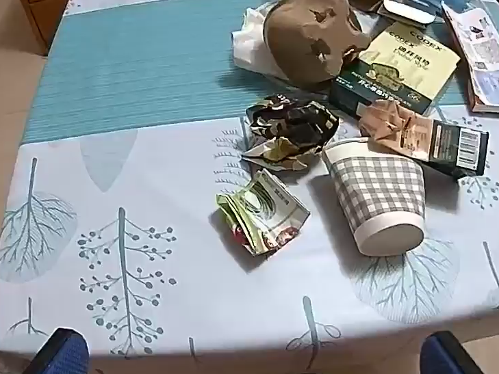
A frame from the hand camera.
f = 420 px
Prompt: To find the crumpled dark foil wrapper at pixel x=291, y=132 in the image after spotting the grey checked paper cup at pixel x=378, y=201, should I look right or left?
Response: left

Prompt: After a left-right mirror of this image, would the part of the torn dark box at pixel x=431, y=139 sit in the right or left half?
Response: left

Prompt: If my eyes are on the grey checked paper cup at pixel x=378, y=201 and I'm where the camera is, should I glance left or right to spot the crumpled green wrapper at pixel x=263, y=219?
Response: left

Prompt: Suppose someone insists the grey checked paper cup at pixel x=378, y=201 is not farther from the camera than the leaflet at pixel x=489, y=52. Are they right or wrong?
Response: right

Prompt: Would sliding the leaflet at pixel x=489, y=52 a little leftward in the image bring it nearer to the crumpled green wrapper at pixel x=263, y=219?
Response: yes

